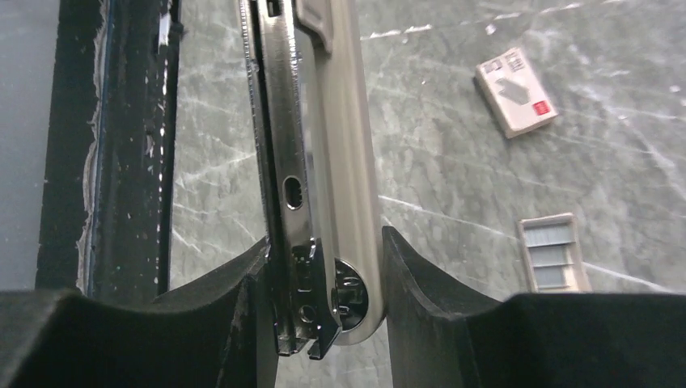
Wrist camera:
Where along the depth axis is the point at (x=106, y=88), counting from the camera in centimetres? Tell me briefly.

Looks like 30.9 cm.

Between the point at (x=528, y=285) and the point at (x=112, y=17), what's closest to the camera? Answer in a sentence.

The point at (x=528, y=285) is nearer the lens.

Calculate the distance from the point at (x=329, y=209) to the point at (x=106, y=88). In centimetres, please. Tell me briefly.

Close to 29.8 cm.

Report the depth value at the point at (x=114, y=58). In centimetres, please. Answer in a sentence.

That's 31.2 cm.

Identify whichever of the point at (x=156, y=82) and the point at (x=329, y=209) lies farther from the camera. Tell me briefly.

Farther: the point at (x=156, y=82)

